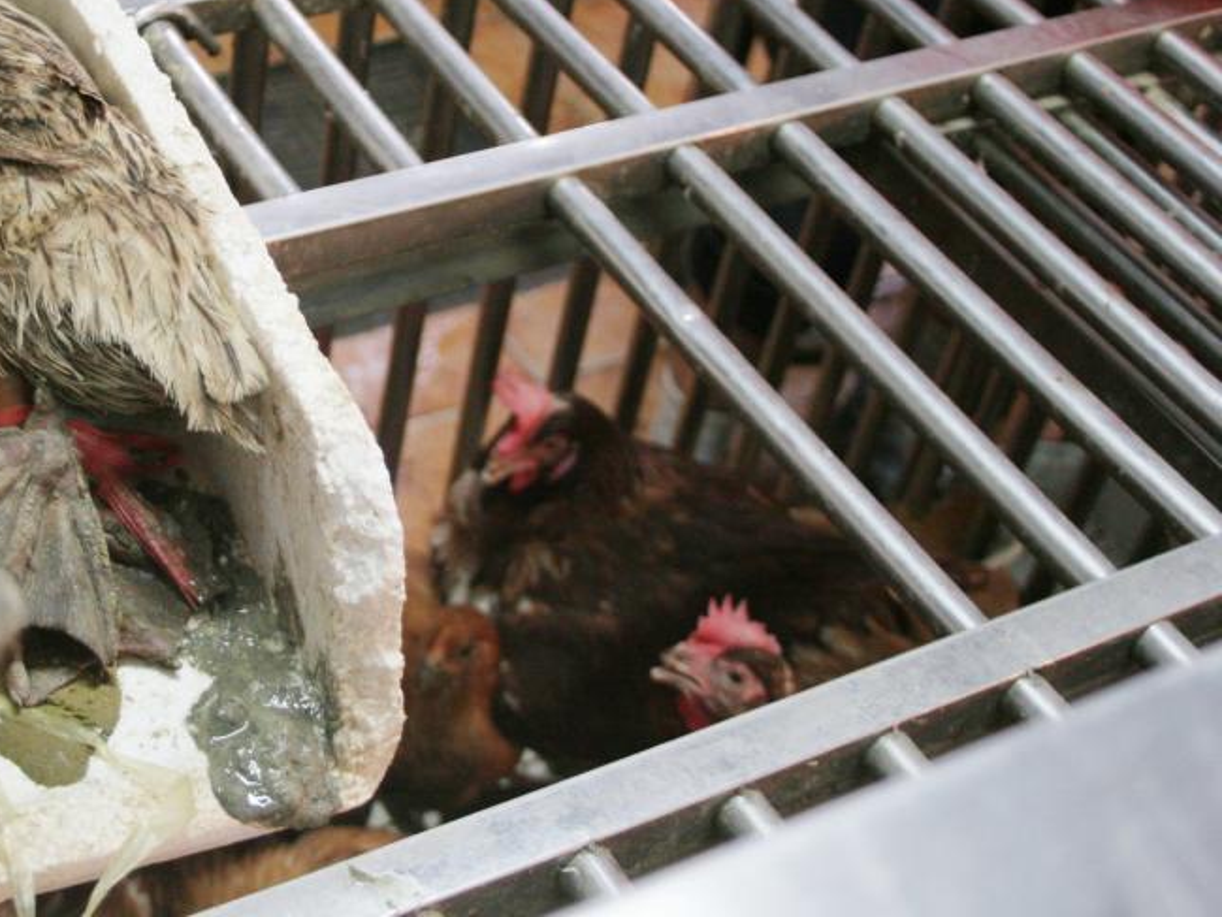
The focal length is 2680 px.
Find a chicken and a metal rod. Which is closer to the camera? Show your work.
Chicken: pixel (643, 577), depth ≈ 153.8 cm
Metal rod: pixel (697, 332), depth ≈ 116.6 cm
Depths: 116.6 < 153.8
Closer to the camera: metal rod
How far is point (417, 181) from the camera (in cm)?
120.9
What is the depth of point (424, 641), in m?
1.56
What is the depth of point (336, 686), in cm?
109.0
